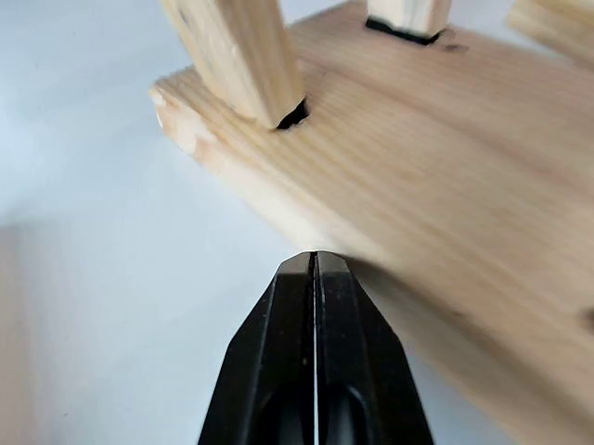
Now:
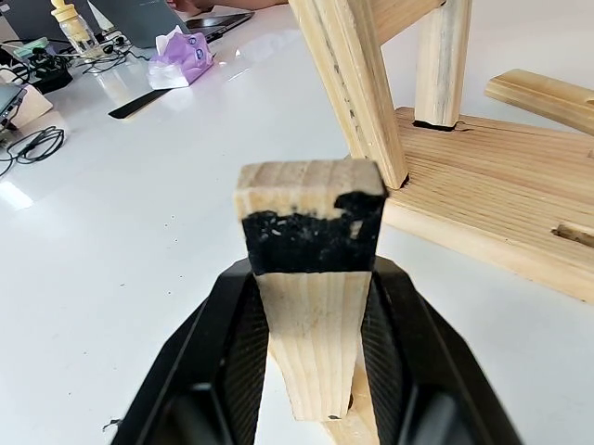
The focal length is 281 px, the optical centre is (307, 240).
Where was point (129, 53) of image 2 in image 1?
out of view
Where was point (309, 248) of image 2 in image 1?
moved
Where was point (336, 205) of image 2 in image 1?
moved
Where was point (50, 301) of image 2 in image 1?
out of view
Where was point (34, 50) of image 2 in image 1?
out of view
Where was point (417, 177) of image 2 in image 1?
[326, 113]
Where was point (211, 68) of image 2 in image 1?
out of view
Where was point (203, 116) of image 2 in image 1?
out of view
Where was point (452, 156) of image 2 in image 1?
[412, 86]
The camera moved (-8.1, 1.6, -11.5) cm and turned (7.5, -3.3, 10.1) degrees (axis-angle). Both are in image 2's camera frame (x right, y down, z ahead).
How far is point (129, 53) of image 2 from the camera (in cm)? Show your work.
In image 1: out of view, so can't triangulate
Depth ~ 90.0 cm
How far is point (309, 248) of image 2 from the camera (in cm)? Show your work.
In image 1: it moved, so can't triangulate
Depth ~ 6.5 cm
